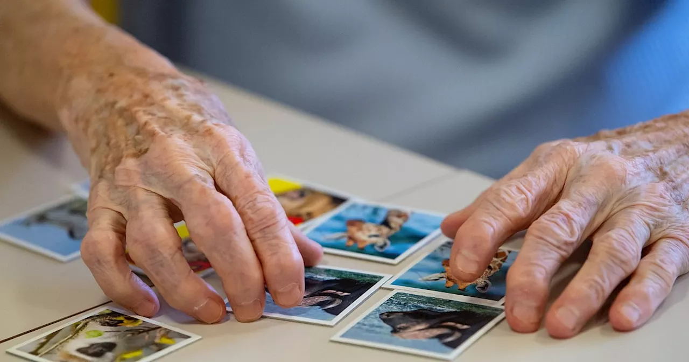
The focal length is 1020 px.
est. distance the picture card located at (422,325) to the card lying flat on table located at (105,339) - 0.124 metres
the card with giraffe located at (375,231) distance from lens - 0.490 metres
larger camera distance the spot at pixel (616,1) or the picture card located at (422,325) - The spot at pixel (616,1)
sensor-to-card lying flat on table located at (105,339) distance - 0.401 metres
distant one of the spot at pixel (172,108), the spot at pixel (660,282) - The spot at pixel (172,108)
range to the spot at pixel (203,215) - 0.404 metres
